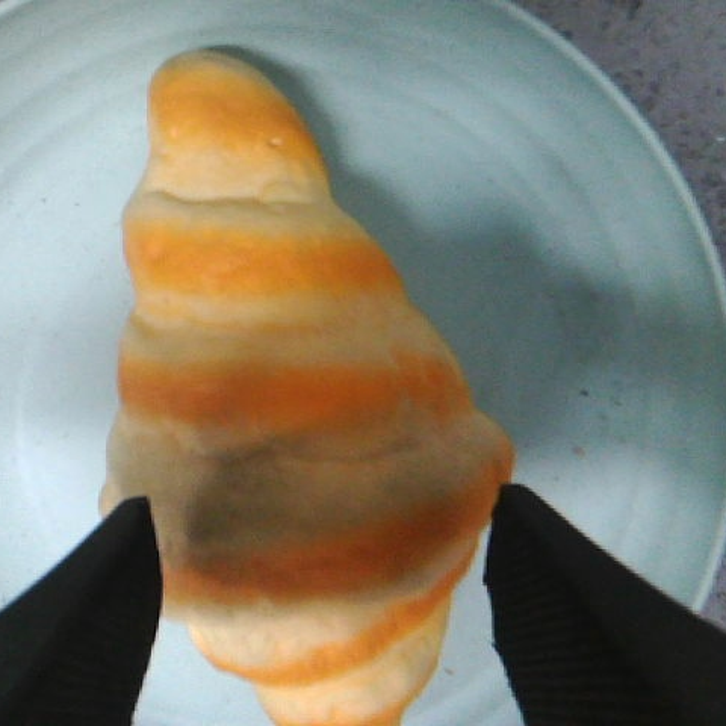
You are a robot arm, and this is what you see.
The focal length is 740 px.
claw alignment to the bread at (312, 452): Left by 0.4 cm, up by 0.7 cm.
